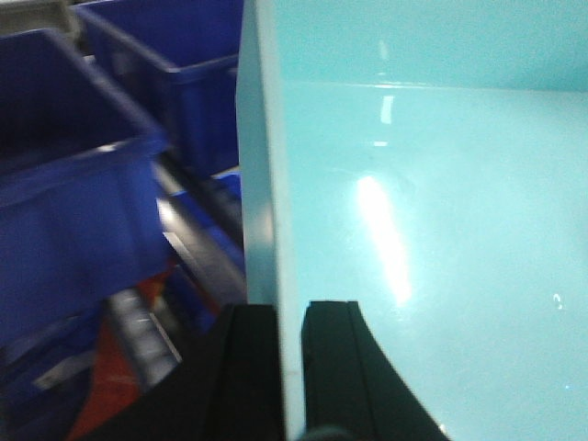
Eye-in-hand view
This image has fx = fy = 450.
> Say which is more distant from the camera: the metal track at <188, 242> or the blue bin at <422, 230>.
metal track
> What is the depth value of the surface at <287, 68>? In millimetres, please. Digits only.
248
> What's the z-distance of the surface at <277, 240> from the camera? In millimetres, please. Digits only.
112
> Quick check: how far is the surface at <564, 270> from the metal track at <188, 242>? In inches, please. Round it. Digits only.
17
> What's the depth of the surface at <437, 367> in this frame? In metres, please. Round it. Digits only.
0.19
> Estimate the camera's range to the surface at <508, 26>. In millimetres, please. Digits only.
233
